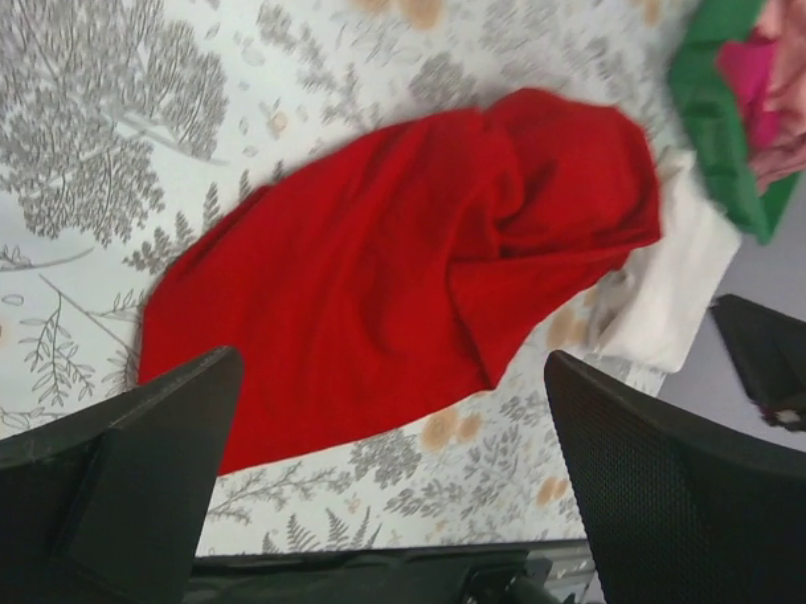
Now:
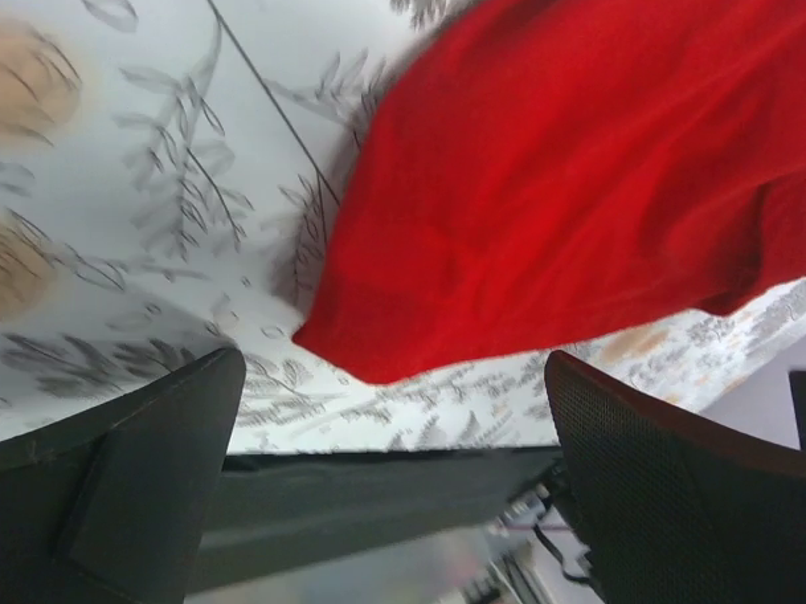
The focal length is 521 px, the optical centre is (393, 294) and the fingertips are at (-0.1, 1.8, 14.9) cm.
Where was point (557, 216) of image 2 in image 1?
[288, 342]
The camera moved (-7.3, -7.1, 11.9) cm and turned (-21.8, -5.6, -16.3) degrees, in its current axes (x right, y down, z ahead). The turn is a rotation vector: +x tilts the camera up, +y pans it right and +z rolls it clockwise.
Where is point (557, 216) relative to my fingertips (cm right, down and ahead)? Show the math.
Same point in image 1: (288, 342)
Lens distortion: small
Without the rotation = (288, 342) rotated by (21.8, 5.6, 16.3) degrees = (356, 117)
Parallax in x = 356 - 557 = -201 px
Pixels from centre = 356 - 393 = -37 px
Depth = (focal length · move right - pixels from centre · move ahead) / parallax = (521 · (-7.3) - (-37) · 11.9) / (-201) = (-3803.3 - (-440.3)) / (-201) = -3363 / (-201) = 16.7 cm
Right of the camera = (x - centre x) · depth / focal length = (557 - 393) · 16.7 / 521 = 5.3 cm
Down from the camera = (y - centre y) · depth / focal length = (216 - 294) · 16.7 / 521 = -2.5 cm
From the fingertips = (right, down, depth) - fingertips = (5.3, -2.5, 16.7) - (-0.1, 1.8, 14.9) = (5.4, -4.3, 1.8) cm
If I closed now, would that point be between the fingertips? no
